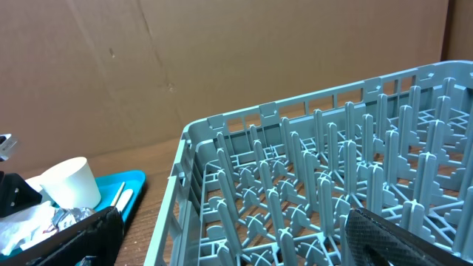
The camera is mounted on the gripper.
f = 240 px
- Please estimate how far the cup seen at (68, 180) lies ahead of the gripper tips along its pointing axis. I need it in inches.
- 10in.
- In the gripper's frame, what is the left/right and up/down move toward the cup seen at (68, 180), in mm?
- Left: 276mm / down: 165mm.
